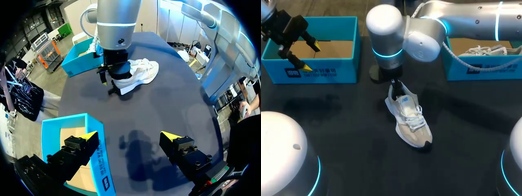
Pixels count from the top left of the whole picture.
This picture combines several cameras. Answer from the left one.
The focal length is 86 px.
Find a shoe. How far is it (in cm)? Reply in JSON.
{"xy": [140, 71], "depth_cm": 37.7}
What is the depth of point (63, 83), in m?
1.681
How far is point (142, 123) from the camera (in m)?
0.360
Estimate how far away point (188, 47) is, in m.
1.891
